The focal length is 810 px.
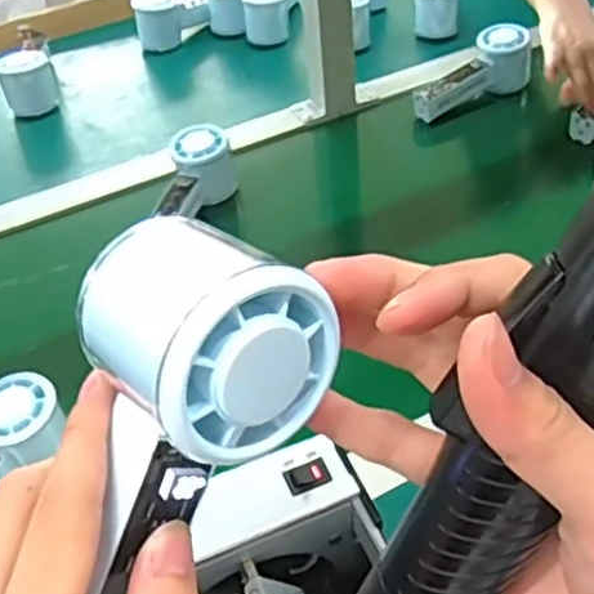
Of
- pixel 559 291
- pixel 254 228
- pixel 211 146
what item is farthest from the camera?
pixel 254 228

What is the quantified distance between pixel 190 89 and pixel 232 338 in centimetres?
87.6

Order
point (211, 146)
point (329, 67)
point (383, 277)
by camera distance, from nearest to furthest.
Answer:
point (383, 277) → point (211, 146) → point (329, 67)

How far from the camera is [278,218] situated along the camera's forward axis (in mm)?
993

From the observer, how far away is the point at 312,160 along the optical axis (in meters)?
0.962

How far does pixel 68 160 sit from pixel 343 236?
0.337m

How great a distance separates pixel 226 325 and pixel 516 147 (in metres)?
0.817

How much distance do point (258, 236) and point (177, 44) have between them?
0.286 metres

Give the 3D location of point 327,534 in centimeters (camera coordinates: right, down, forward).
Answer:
(1.6, 11.8, 40.2)

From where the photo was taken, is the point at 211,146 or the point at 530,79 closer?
the point at 211,146

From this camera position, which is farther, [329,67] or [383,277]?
[329,67]

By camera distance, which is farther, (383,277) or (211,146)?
(211,146)

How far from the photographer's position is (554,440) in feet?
0.576

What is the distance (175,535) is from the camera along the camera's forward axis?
23.7 cm

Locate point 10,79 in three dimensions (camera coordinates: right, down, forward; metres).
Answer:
(-0.320, -0.245, 0.916)

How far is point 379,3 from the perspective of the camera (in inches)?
42.12

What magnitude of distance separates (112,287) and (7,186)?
27.06 inches

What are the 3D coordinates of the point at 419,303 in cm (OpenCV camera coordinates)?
(3.2, 0.2, 21.1)

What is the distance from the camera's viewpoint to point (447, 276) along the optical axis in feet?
0.701

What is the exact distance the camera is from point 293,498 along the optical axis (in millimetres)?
387

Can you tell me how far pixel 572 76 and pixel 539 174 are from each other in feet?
0.533

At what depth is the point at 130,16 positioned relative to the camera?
1052 millimetres

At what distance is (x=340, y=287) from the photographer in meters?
0.238
